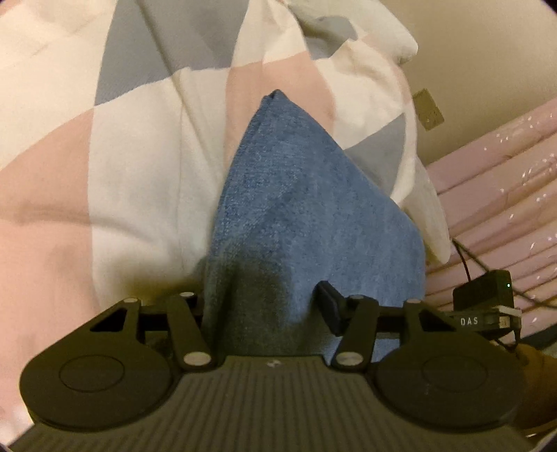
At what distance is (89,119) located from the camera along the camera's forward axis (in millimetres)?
102

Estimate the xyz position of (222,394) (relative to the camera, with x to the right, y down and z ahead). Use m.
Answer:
(-0.013, 0.039, 0.050)

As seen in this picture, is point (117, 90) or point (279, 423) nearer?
point (279, 423)

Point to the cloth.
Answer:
(313, 216)

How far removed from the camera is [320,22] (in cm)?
21.3

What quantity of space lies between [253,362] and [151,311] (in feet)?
0.150

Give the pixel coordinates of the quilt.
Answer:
[132,167]

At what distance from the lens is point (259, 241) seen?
12.9 centimetres

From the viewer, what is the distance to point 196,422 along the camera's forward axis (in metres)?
0.041

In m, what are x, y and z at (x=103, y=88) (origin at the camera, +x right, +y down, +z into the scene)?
(-0.095, -0.075, 0.105)

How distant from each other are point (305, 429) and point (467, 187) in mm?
924

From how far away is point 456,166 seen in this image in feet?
2.482

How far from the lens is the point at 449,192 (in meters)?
0.757

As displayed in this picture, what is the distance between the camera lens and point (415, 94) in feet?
2.417

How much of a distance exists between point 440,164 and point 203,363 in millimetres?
1009

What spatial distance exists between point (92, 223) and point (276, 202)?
0.096 m

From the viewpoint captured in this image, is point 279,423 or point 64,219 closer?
point 279,423

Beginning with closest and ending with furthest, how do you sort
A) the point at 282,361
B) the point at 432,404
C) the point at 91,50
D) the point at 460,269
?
the point at 432,404 < the point at 282,361 < the point at 91,50 < the point at 460,269

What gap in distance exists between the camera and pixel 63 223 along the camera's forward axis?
0.315 feet
